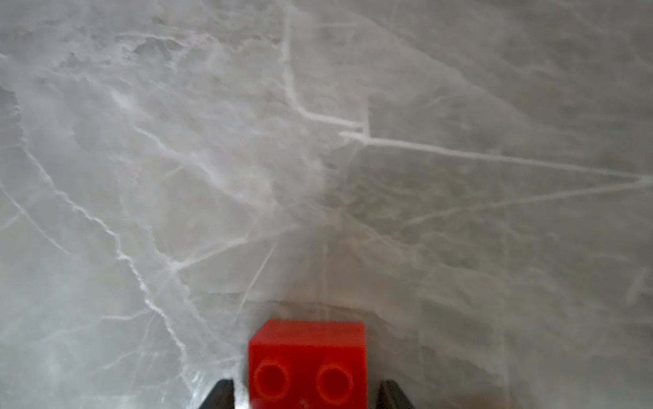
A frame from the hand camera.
[request] the depth at the spot at <417, 148>?
[reply] 10.0 centimetres.
[request] Let me know the depth of the spot at <196, 19>.
[reply] 10.9 centimetres.
[request] The spot at <634, 49> to the spot at <417, 148>, how far?
[reply] 6.4 centimetres.
[request] Please tell me the depth of the spot at <605, 336> as seen from the camera.
[reply] 9.4 centimetres.
[request] Quick one: depth of the spot at <250, 363>?
[reply] 8.1 centimetres.
[request] From the camera, how far is the spot at <135, 74>?
[reply] 11.0 centimetres.
[request] Tell me how far into the scene the spot at <421, 285> sits, measured from the camera.
[reply] 9.8 centimetres.
[request] Give the depth of the spot at <634, 49> relative to the camera.
[reply] 9.7 centimetres.
